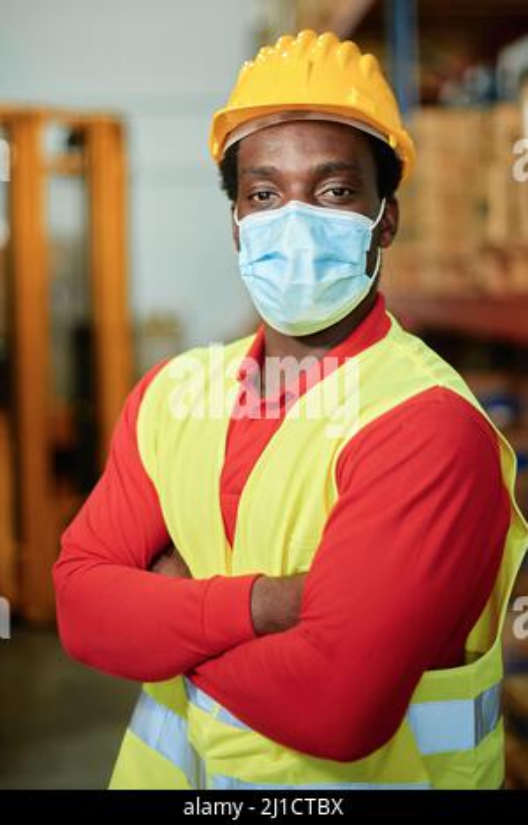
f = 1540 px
* **the red long-sleeve shirt at x=351, y=588 physical width (m):** 0.52
* **the blue surgical mask at x=305, y=264 physical width (m):** 0.16
* **the blue surgical mask at x=305, y=264 depth value (m):** 1.79
* **the red long-sleeve shirt at x=351, y=588 distance from lens (m):** 1.68
